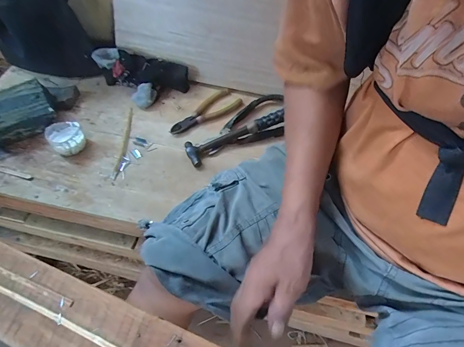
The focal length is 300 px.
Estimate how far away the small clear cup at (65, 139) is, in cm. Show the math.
Opposite edges: (45, 138), (86, 138)
True size ~ 7.4 cm
Size in pixels = 86 - 45 = 41 px
Depth = focal length * true size / size in pixels = 300 * 7.4 / 41 = 54.1 cm
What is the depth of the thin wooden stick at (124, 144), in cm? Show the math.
Opposite edges: (132, 108), (112, 180)
True size ~ 14.1 cm
Size in pixels = sqrt((132 - 112)**2 + (180 - 108)**2) = 75 px
Depth = focal length * true size / size in pixels = 300 * 14.1 / 75 = 56.4 cm
